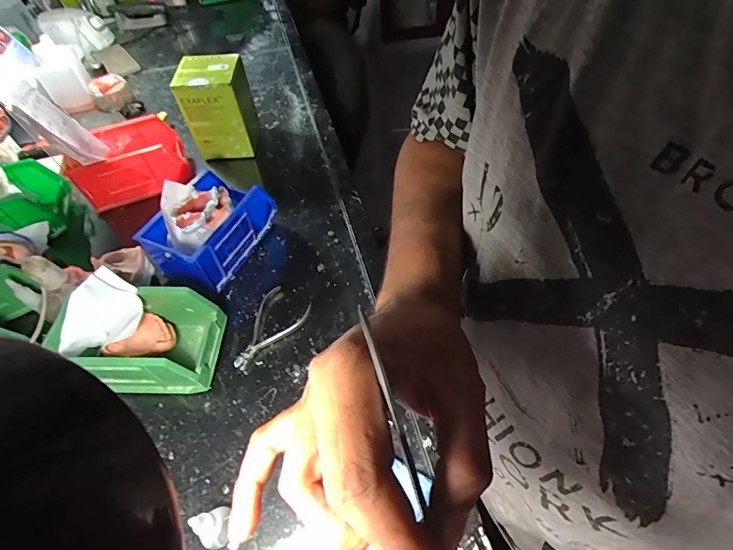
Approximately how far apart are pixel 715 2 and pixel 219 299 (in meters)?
0.544

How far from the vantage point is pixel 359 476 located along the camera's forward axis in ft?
0.475

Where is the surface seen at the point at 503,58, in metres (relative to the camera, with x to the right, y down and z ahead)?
(0.072, -0.114, 0.215)

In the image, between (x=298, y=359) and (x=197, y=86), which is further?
(x=197, y=86)

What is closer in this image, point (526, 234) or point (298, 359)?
point (526, 234)

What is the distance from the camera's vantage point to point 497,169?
225 mm

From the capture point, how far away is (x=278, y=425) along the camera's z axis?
20.3 centimetres

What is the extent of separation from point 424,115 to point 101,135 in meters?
0.587

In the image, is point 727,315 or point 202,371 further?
point 202,371

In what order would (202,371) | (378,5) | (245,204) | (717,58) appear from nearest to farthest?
(717,58) < (202,371) < (245,204) < (378,5)

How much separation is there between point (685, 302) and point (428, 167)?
0.217m

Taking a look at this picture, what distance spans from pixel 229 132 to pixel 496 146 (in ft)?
1.910

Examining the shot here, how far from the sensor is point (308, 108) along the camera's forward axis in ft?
2.672

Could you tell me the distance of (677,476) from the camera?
6.97 inches

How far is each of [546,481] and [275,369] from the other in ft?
1.111

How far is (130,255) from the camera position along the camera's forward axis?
557 mm

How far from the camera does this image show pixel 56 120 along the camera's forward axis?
613 mm

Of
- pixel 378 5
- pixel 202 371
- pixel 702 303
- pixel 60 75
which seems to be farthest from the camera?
pixel 378 5

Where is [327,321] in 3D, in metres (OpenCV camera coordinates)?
(-0.051, 0.061, 0.538)

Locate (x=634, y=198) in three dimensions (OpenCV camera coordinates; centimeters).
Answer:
(10.6, -3.0, 16.1)

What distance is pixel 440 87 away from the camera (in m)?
0.330

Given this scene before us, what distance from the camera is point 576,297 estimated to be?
0.199m

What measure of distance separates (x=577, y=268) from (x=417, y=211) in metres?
0.136
